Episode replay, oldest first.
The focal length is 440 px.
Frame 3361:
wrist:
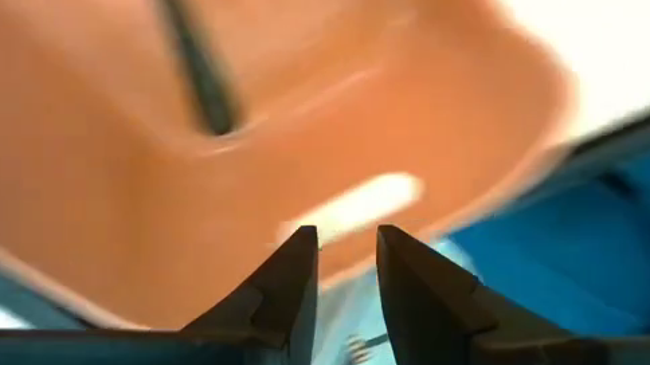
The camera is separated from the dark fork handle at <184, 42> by one hundred fifty-six millimetres.
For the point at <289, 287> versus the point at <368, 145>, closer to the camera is the point at <289, 287>.
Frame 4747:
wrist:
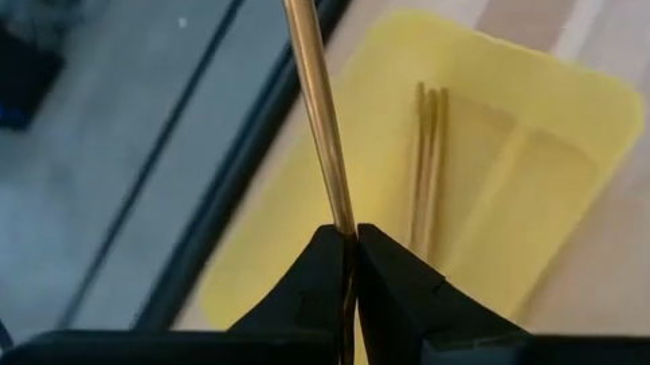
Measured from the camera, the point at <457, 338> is fifty-seven millimetres away.
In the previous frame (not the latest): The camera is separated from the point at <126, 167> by one hundred seventy-one millimetres.
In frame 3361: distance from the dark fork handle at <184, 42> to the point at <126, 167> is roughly fifty-five millimetres
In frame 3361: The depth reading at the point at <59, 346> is thirty-four millimetres.
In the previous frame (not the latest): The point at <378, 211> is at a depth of one hundred sixty-eight millimetres.
